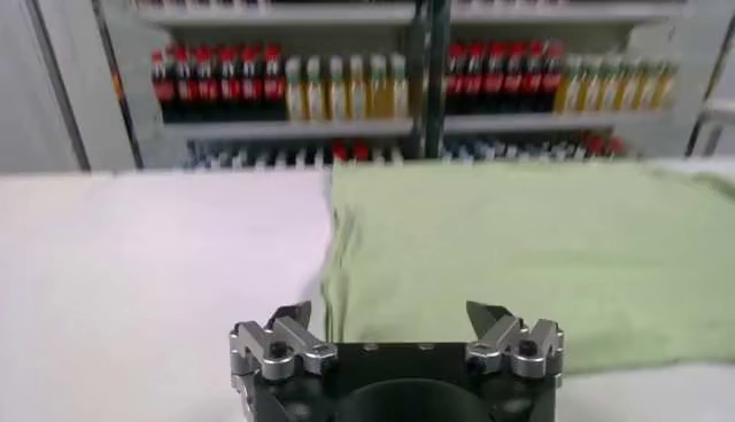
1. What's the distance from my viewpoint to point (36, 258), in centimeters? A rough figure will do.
Roughly 34 cm
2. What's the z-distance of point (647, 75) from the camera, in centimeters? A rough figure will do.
Roughly 128 cm
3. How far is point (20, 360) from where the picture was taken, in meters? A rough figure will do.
Roughly 0.25 m
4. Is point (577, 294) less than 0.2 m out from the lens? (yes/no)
No
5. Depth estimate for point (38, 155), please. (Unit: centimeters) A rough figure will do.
Roughly 195 cm
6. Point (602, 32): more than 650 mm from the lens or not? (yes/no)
Yes
